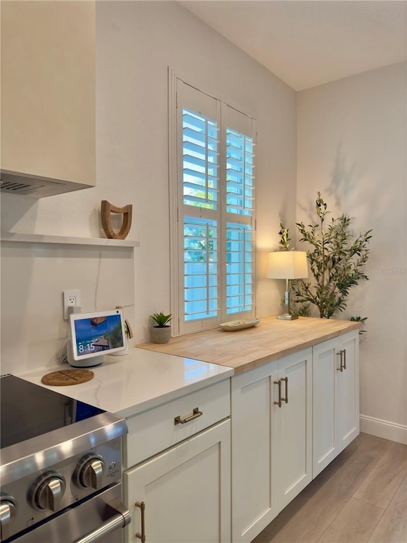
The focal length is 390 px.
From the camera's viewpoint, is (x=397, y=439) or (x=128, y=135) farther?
(x=397, y=439)

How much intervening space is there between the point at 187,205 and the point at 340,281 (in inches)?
55.0

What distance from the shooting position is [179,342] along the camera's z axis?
1.96 m

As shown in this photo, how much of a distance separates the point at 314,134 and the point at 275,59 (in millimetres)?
714

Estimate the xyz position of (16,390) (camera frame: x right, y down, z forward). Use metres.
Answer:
(-0.60, 0.38, 1.24)

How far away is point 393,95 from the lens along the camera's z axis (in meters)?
2.79

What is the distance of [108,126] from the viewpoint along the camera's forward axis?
1.80m

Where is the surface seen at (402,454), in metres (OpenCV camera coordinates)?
(1.35, 1.24, 2.62)

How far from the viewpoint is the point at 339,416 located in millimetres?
2387

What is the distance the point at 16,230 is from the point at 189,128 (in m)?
1.14

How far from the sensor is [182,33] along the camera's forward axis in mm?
2168

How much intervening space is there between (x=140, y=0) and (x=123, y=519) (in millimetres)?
2210

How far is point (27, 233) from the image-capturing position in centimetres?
150

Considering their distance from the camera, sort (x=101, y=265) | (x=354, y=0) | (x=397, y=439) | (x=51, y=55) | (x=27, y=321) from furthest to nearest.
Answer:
1. (x=397, y=439)
2. (x=354, y=0)
3. (x=101, y=265)
4. (x=27, y=321)
5. (x=51, y=55)

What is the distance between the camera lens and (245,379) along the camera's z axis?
158 centimetres

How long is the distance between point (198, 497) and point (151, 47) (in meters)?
2.08

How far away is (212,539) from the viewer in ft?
4.71

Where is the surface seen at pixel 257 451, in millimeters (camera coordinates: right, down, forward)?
(232, 773, 1666)

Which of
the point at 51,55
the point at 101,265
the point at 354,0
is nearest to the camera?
the point at 51,55

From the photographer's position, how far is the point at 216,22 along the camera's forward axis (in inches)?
90.4

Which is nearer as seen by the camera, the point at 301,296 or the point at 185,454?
the point at 185,454

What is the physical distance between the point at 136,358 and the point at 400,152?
237cm

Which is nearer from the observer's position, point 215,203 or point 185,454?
point 185,454
